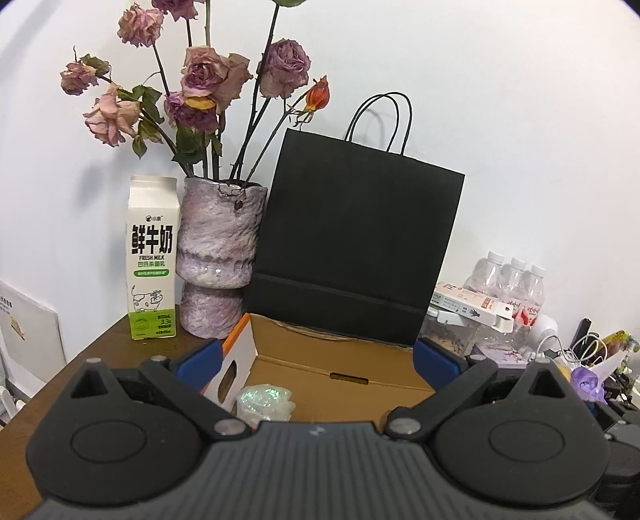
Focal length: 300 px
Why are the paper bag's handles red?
The paper bag's handles are actually black.

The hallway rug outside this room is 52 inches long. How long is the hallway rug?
The hallway rug is 52 inches long.

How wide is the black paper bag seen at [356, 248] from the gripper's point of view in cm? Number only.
25.4

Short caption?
Cluttered desk against a white wall

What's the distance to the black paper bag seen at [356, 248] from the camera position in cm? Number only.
40.1

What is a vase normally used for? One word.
Flowers

